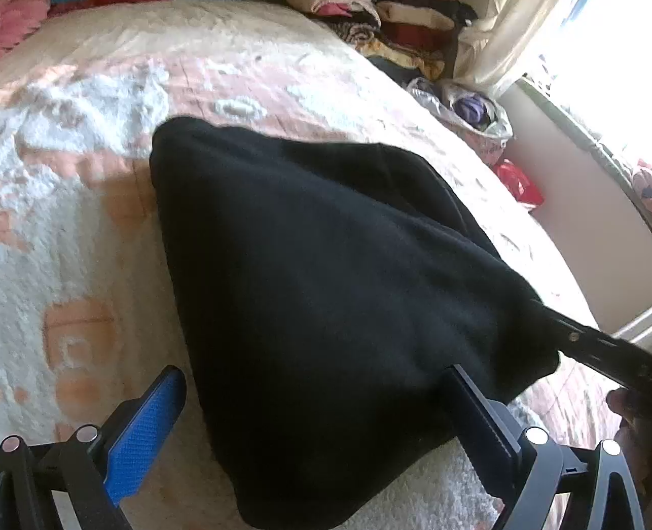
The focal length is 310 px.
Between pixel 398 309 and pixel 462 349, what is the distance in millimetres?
39

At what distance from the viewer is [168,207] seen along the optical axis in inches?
5.74

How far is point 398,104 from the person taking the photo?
1.705 ft

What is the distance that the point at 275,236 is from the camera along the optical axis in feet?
0.432

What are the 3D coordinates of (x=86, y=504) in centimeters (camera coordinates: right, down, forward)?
(-4.8, 4.8, 3.4)

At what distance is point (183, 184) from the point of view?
0.145 m

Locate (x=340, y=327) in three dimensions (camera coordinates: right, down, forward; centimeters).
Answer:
(0.6, 2.4, 11.6)

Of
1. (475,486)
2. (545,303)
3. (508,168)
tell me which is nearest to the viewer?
(475,486)

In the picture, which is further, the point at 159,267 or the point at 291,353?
the point at 159,267

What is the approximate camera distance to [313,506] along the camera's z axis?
85mm

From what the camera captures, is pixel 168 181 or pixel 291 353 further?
pixel 168 181

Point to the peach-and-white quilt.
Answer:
(32,204)

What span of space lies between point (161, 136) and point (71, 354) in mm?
147

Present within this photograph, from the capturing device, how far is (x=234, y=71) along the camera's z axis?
402 mm

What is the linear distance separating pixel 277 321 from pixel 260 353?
0.53 inches

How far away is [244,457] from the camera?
95mm

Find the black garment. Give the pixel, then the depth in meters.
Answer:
(311, 276), 0.126 meters

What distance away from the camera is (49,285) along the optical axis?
129 mm

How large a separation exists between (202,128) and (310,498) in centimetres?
21.2
